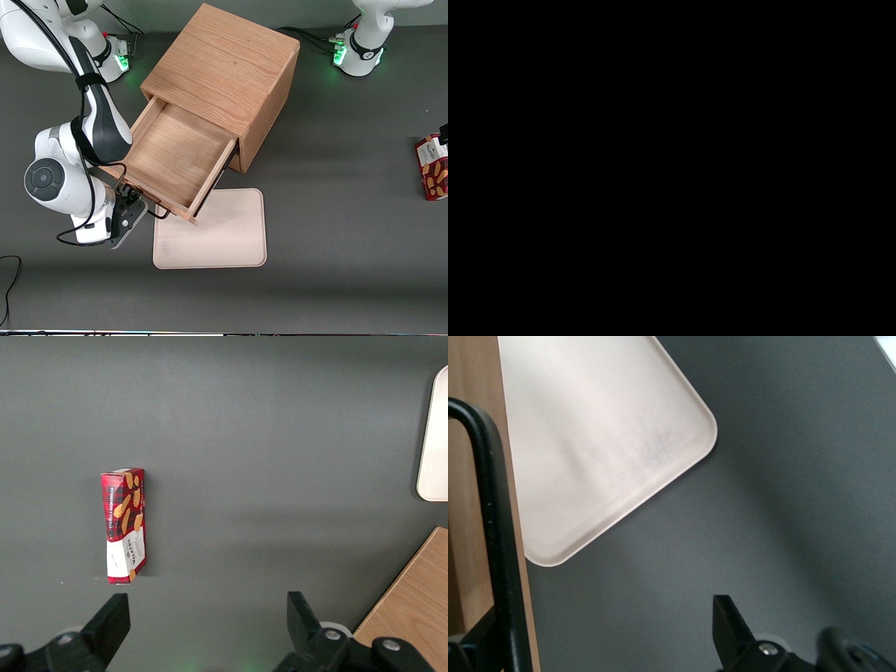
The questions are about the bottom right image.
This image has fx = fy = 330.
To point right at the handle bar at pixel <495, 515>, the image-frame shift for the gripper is up.
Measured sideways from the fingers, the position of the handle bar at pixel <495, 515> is 4cm left.
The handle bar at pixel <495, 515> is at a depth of 11cm.
